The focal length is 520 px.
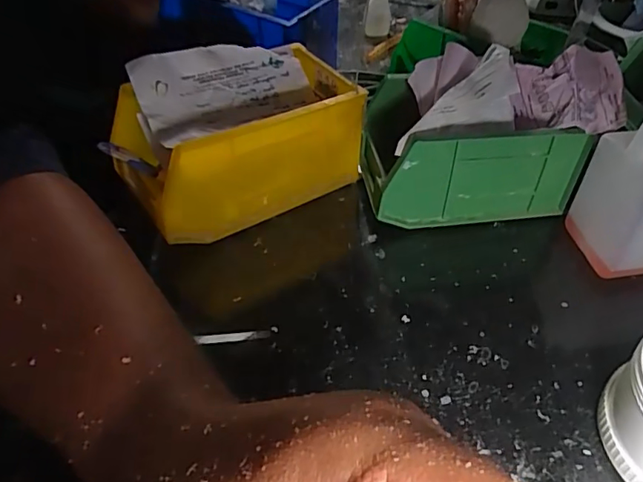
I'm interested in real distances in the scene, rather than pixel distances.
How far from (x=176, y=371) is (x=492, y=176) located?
27.1 cm

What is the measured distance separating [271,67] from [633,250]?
0.313 m

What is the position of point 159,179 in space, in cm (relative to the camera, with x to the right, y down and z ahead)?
(-11.5, -4.5, 39.6)

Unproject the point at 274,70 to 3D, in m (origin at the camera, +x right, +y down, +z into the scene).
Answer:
(-0.037, -0.140, 0.431)

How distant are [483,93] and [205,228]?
0.722 feet

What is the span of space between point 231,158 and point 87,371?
0.181 m

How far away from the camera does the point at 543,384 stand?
313 millimetres

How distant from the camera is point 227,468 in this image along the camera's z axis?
15.8cm

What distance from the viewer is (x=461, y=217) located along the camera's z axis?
1.360 ft

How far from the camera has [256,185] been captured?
39.4 cm

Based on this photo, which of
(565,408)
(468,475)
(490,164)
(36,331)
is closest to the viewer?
(468,475)

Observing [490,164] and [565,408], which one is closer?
[565,408]

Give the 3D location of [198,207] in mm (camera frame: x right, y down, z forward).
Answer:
(-84, -24, 378)

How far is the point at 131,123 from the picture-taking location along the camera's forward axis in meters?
0.410

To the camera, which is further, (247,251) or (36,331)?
(247,251)

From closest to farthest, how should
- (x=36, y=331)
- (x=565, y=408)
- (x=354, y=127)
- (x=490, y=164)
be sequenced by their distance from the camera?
(x=36, y=331) < (x=565, y=408) < (x=490, y=164) < (x=354, y=127)

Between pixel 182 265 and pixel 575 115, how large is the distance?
0.322 metres

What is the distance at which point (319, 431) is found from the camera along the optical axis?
5.88 inches

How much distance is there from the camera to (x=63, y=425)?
0.219m

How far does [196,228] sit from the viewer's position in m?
0.389

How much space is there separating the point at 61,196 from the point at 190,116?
114 millimetres

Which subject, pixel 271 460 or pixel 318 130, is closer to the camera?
pixel 271 460

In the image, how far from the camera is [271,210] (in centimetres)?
41.6
